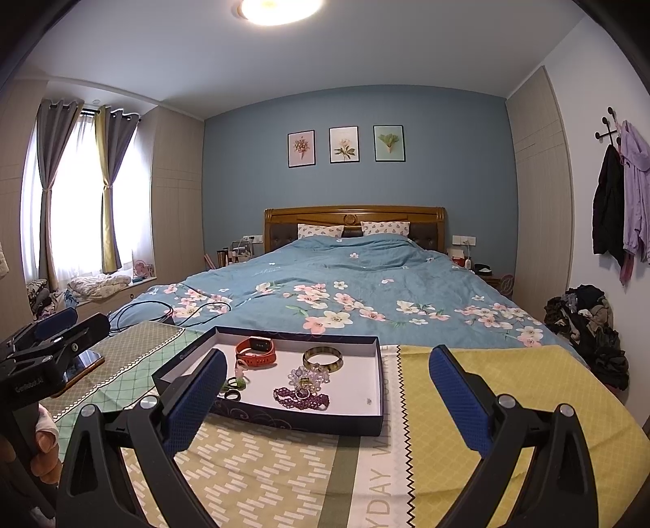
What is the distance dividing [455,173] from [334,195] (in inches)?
48.63

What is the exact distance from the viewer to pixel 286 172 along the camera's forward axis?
2.434 metres

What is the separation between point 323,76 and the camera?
1.832m

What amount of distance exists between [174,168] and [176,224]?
2.113 ft

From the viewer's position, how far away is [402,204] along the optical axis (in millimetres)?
2242

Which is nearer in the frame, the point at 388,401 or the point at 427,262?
the point at 388,401

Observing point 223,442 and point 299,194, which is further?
point 299,194

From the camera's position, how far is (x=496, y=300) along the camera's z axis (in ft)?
2.823

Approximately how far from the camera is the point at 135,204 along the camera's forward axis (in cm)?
202.0

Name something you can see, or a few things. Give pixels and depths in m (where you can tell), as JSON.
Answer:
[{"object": "purple bead bracelet", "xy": [300, 399]}, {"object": "dark blue shallow box", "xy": [284, 423], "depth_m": 0.234}, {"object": "clear bead bracelet", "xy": [308, 375]}, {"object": "gold bangle", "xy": [322, 359]}, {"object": "orange watch", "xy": [255, 352]}]

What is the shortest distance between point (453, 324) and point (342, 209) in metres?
1.850

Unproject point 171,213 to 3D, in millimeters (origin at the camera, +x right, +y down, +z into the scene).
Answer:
(-1693, -747, 2270)

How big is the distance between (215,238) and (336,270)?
2.100 metres

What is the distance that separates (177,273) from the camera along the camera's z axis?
8.043 ft

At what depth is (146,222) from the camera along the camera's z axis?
2030 millimetres

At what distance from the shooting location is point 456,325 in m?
0.676

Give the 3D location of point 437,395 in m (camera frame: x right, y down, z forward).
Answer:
(0.143, 0.148, 0.276)
